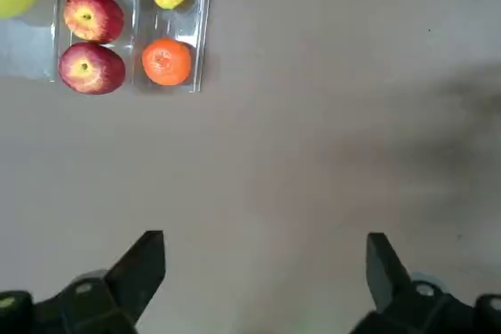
Input: Could you tell me whether the orange located at (166, 59) would fit into a gap 20 centimeters wide?
A) No
B) Yes
Output: B) Yes
Input: Give me the depth of the orange located at (166, 59).
A) 52.6 centimeters
B) 31.1 centimeters
Output: A) 52.6 centimeters
